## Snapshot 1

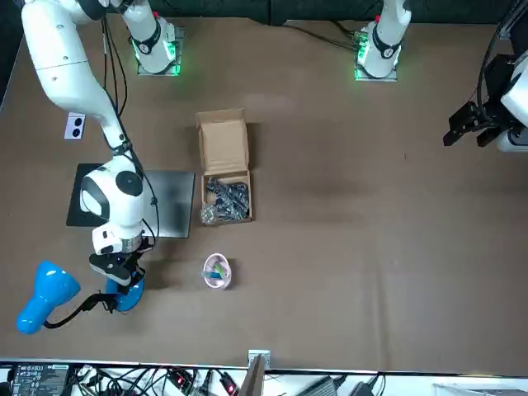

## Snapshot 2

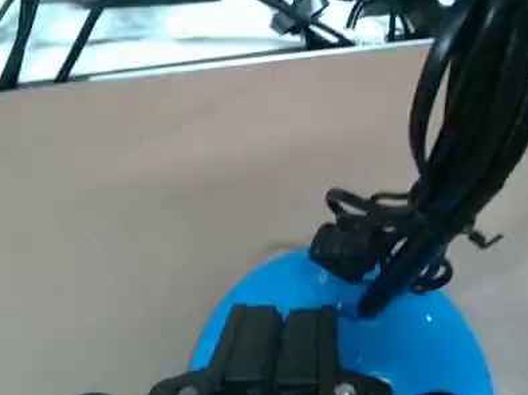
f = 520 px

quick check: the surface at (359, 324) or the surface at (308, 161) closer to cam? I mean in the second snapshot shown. the surface at (359, 324)
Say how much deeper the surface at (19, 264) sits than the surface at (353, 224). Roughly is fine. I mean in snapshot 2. roughly 2 inches
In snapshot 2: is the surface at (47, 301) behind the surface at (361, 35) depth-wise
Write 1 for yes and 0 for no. 0
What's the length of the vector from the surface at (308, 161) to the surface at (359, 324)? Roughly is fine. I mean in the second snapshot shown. roughly 4 inches
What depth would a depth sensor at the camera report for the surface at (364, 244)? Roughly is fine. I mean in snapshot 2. roughly 8 inches
